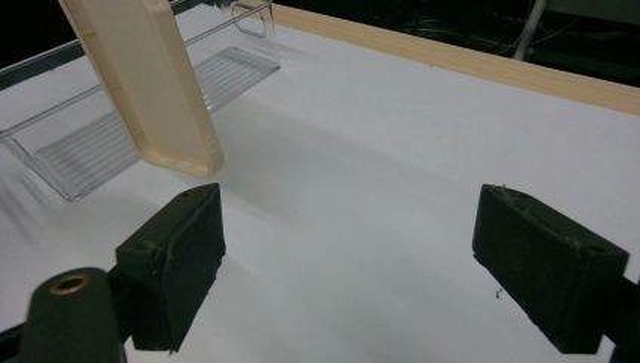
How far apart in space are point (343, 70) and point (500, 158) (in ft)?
0.625

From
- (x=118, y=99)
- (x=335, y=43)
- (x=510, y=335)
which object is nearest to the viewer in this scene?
(x=510, y=335)

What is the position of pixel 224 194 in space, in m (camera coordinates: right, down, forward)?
(-0.075, 0.011, 0.258)

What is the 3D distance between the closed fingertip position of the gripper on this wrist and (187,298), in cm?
5.8

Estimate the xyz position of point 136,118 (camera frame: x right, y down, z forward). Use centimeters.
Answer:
(-12.0, -4.1, 21.5)

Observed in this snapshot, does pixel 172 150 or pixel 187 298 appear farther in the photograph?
pixel 172 150

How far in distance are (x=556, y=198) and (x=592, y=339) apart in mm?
203

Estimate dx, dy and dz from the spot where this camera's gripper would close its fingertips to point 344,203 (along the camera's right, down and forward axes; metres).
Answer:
(0.010, 0.010, 0.130)

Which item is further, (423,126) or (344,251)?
(423,126)

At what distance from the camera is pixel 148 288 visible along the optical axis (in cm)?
6.3

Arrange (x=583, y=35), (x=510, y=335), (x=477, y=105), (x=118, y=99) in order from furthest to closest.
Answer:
(x=583, y=35) → (x=477, y=105) → (x=118, y=99) → (x=510, y=335)

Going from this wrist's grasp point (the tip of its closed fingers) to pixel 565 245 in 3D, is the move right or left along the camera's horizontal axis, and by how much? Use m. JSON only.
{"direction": "right", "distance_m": 0.039}

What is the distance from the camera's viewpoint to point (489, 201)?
3.43 inches

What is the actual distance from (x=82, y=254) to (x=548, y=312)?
0.270 m

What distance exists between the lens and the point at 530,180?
9.57 inches

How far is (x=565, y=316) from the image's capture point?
0.064 metres

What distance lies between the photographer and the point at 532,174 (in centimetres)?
24.6

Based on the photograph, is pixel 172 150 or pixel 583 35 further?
pixel 583 35

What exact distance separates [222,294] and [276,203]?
75 millimetres

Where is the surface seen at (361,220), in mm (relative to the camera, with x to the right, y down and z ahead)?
(30, 28, 232)

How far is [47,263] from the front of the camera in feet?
0.744

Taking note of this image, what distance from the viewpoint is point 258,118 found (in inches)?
12.57

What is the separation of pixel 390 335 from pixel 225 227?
13.1 centimetres

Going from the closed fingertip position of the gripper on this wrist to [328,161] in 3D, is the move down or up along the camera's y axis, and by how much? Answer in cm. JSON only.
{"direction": "up", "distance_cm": 2.3}

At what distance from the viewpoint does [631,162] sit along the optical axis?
9.67 inches

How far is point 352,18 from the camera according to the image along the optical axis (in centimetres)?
159.7

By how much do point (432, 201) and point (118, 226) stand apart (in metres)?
0.233
